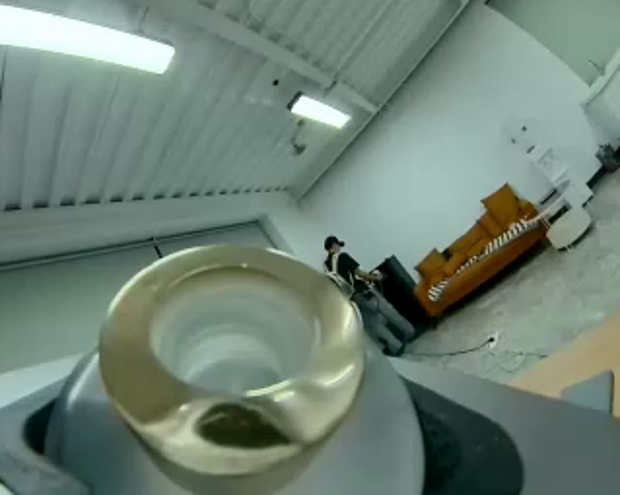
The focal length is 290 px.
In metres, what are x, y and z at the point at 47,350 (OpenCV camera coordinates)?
(-1.854, 0.842, 1.574)

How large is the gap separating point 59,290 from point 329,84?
10.388 feet

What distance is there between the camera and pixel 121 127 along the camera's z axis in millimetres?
1738

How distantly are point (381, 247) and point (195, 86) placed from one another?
11.227ft

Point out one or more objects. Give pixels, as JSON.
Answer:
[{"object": "clear amber-tinted knob lid", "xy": [234, 360]}, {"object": "container", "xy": [228, 488]}]

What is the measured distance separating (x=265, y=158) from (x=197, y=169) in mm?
1003

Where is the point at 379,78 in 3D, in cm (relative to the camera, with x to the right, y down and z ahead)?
(104.2, -224.6, 366.1)

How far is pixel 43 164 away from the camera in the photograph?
1.491 metres

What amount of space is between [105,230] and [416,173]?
12.699 feet

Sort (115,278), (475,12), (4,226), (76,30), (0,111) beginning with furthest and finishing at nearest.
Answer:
1. (475,12)
2. (115,278)
3. (4,226)
4. (0,111)
5. (76,30)

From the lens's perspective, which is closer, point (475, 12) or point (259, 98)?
point (259, 98)

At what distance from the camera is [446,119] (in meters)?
3.669

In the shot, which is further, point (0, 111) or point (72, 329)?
point (72, 329)

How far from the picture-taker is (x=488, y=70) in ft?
10.646

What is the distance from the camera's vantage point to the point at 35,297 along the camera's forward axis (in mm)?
1662

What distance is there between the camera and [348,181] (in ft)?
14.828

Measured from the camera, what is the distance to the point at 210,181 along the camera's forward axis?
3.172 m

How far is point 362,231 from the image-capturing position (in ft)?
14.978
